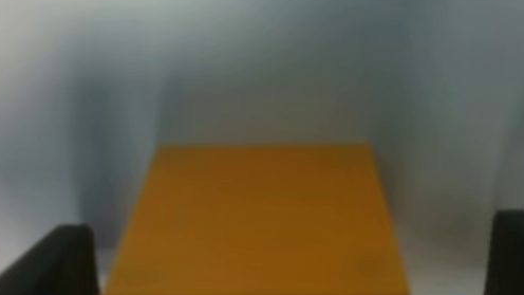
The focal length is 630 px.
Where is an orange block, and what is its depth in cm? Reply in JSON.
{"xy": [261, 241], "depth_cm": 9.2}
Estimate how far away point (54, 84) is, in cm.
11.3
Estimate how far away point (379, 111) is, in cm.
11.4
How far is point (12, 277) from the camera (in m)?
0.10
